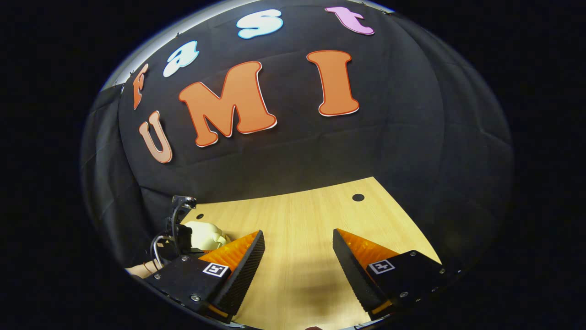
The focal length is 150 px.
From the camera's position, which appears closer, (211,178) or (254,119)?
(254,119)

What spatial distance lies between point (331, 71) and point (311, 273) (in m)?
0.734

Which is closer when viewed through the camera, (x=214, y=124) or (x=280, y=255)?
(x=280, y=255)

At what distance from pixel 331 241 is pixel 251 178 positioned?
446 mm

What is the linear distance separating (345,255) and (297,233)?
0.420 metres

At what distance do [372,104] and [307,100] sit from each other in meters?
0.264

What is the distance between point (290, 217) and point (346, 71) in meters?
0.675

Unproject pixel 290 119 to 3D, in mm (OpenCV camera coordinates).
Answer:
(-8, -200, 496)

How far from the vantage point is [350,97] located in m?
0.449

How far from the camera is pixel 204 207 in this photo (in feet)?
2.448

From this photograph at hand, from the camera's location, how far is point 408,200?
23.27 inches

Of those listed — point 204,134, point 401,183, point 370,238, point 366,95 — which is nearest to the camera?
point 370,238

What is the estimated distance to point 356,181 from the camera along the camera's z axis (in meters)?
0.681

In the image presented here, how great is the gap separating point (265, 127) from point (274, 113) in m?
0.067

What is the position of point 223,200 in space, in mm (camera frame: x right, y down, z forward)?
(-387, 197, 730)

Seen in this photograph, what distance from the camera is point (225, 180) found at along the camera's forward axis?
64.5cm

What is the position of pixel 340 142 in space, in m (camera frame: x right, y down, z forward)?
(0.189, -0.121, 0.557)

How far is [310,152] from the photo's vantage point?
0.578m

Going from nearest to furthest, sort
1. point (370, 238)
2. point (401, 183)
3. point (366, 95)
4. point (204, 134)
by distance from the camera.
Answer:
point (370, 238), point (366, 95), point (204, 134), point (401, 183)

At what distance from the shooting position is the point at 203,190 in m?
0.676

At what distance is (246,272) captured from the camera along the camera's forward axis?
0.262 feet

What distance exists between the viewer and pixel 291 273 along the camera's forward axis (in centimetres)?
33.1
